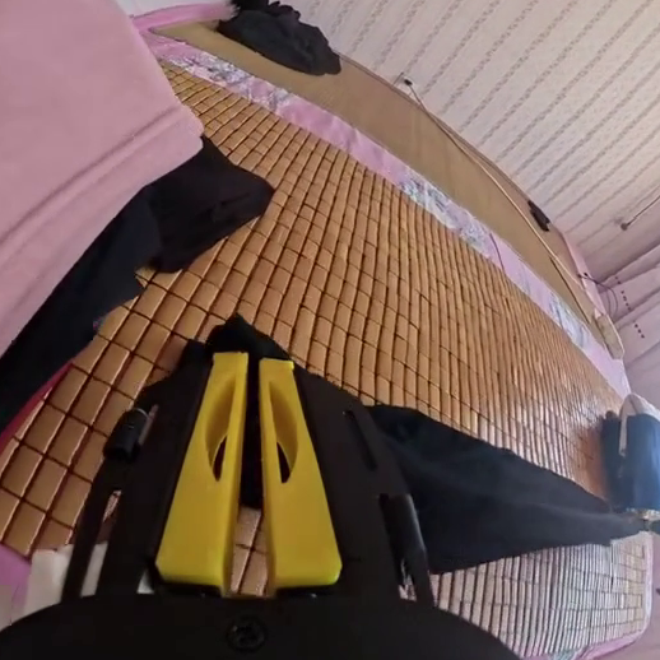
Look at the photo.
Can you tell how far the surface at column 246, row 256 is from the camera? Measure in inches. 20.2 inches or so.
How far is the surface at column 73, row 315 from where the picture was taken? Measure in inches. About 8.2 inches.
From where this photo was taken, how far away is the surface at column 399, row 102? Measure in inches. Roughly 61.8 inches.
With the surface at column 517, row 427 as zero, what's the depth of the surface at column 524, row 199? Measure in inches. The surface at column 524, row 199 is 47.7 inches farther back.
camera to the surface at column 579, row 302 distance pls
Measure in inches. Looks like 60.6 inches.
